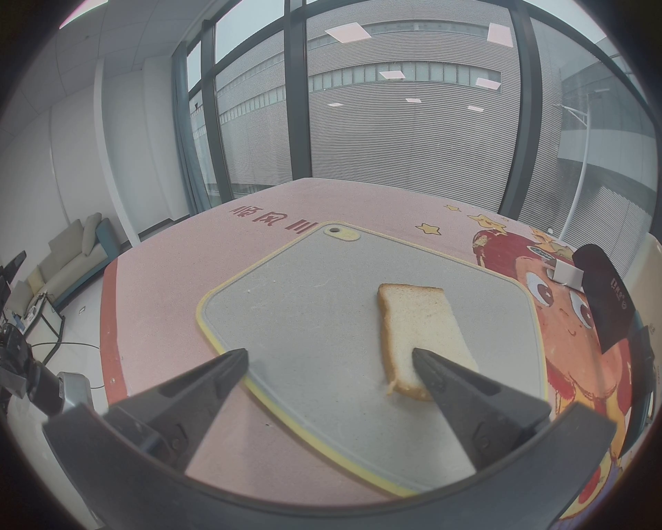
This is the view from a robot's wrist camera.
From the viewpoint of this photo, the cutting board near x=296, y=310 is 5.0 in away.
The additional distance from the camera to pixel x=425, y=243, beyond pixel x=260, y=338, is 3.9 in.
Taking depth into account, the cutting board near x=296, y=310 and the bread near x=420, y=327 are 3.3 in apart.
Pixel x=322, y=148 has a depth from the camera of 49.4 in.
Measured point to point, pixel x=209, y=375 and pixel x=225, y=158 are 104.7 in apart.
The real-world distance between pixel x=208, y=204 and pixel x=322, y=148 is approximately 87.3 in.
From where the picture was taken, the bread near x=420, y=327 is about 4.0 in away.
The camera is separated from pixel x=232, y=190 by 84.5 in.
